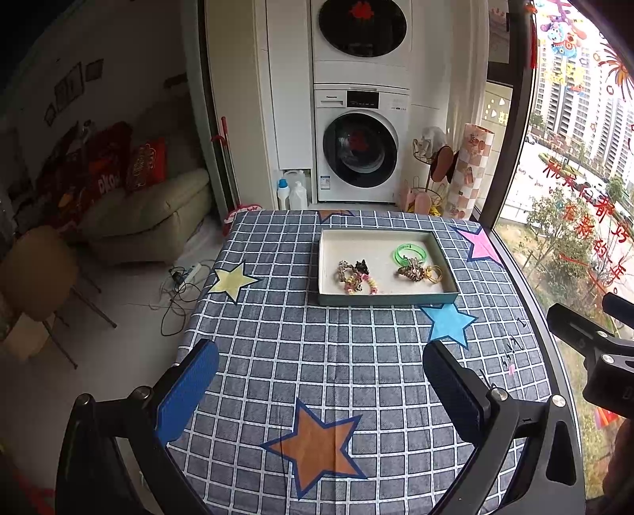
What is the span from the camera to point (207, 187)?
53.11 inches

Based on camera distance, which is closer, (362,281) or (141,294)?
(362,281)

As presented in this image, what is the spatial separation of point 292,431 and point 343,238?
0.449m

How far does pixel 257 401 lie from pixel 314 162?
5.032 ft

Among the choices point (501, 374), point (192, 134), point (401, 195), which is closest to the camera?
point (501, 374)

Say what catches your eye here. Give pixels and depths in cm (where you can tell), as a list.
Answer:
- green bangle (411,252)
- shallow tray (388,302): 46.0 cm

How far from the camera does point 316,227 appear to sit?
651mm

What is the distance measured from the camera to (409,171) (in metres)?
1.508

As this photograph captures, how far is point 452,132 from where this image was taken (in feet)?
3.993

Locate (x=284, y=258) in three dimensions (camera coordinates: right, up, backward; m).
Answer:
(-0.082, 0.029, -0.571)

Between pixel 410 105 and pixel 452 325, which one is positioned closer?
pixel 452 325

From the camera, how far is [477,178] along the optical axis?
1014 millimetres

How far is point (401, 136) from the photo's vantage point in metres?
1.336

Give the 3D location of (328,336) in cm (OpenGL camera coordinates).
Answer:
(1.6, -11.6, -42.5)

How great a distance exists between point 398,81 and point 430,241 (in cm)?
117.7

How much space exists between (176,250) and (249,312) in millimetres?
1003

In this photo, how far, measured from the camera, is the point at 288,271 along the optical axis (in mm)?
542

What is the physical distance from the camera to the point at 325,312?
0.462 meters
